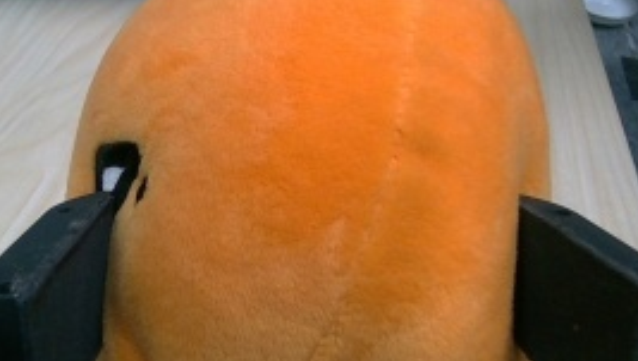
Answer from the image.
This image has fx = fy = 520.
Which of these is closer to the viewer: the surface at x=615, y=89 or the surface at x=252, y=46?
The surface at x=252, y=46.
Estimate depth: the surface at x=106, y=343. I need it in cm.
Around 7.8 cm.
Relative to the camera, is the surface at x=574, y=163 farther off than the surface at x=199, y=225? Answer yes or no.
Yes.
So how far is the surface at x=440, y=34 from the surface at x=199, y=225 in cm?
Around 4.7 cm.
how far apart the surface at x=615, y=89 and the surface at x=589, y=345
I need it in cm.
Around 141.3 cm.
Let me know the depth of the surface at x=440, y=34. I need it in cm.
Around 8.3 cm.
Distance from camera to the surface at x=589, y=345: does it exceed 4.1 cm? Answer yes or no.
Yes.
